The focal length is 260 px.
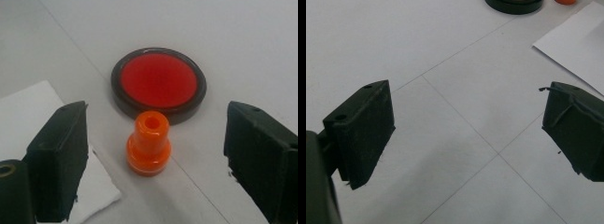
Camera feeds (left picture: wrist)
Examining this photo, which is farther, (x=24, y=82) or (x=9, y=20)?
(x=9, y=20)

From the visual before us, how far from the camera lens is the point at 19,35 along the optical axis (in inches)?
8.94

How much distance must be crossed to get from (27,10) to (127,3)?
103 mm

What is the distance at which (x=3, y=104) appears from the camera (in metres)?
0.177

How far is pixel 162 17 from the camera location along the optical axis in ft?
0.857

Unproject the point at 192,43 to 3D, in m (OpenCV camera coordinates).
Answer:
(0.039, -0.062, 0.238)

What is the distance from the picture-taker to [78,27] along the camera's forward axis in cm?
24.1

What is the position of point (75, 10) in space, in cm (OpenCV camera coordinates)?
(-7.4, -10.4, 25.8)

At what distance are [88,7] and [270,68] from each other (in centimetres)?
18.5

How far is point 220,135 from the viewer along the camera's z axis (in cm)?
17.8

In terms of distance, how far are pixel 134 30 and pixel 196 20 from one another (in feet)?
0.215

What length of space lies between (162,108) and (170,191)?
52mm

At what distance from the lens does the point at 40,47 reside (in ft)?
0.718

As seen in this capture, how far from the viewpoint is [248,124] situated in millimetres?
87

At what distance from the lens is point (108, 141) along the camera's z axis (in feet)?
0.549

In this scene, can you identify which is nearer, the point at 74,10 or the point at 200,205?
the point at 200,205

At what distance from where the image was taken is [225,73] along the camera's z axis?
8.54 inches

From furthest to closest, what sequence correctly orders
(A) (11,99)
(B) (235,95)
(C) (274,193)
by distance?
1. (B) (235,95)
2. (A) (11,99)
3. (C) (274,193)

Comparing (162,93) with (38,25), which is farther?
(38,25)

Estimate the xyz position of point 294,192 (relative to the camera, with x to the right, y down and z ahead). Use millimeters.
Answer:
(39, 22, 74)

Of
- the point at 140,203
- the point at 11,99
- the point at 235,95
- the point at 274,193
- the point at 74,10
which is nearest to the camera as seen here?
the point at 274,193

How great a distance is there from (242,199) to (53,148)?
122 mm

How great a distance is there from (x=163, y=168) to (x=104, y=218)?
4.3 cm
